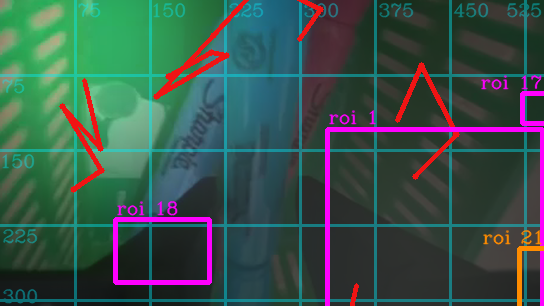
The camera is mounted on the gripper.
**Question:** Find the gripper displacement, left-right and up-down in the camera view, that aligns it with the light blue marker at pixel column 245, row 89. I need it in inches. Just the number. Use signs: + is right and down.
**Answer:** -0.2, -1.4

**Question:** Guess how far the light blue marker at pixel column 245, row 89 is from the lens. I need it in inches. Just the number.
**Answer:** 3.0

